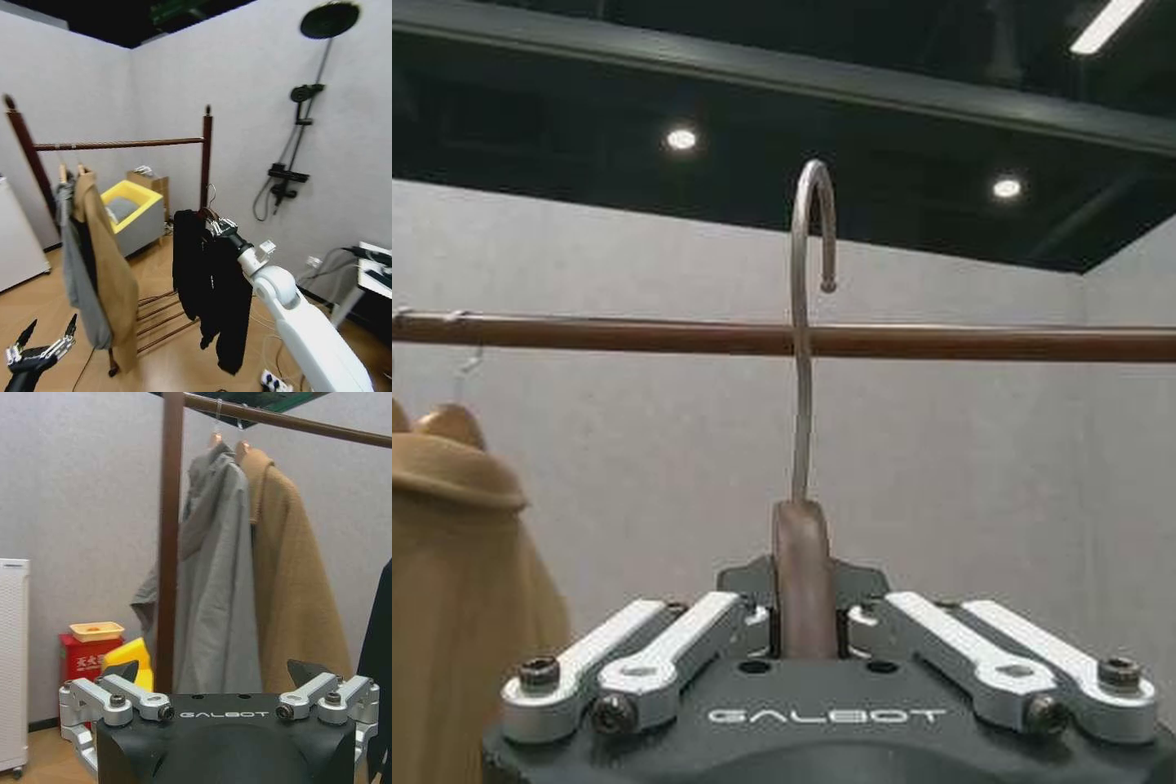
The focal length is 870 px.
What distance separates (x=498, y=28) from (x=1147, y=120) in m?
3.21

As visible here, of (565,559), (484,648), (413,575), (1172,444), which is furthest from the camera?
(565,559)

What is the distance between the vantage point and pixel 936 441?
2267mm

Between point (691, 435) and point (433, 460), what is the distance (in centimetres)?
161.3

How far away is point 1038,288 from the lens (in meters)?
2.40

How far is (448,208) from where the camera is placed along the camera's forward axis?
217.1 cm

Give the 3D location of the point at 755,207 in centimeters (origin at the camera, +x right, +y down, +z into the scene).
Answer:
(-19.1, -123.3, 574.7)

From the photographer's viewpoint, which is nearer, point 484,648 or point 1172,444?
point 484,648

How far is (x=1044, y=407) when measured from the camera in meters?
2.22

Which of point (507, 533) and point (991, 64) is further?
point (991, 64)

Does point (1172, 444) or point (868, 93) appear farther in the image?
point (868, 93)

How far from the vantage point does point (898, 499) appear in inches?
87.70

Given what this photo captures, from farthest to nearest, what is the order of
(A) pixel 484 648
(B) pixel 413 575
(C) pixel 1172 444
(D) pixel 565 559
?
(D) pixel 565 559 → (C) pixel 1172 444 → (A) pixel 484 648 → (B) pixel 413 575

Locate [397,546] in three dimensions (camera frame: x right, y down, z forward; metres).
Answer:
(-0.241, 0.097, 0.532)

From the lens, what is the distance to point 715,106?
4.32 m

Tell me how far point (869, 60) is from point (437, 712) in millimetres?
4928

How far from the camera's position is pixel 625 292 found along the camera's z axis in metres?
2.21

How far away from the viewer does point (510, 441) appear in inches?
81.70

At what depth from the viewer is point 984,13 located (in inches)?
179.51

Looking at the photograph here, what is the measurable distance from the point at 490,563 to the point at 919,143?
442.3 centimetres

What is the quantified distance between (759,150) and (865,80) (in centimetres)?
173.0

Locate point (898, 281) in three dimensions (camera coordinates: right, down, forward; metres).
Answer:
(0.310, -0.299, 2.357)

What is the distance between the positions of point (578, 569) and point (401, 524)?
1582mm
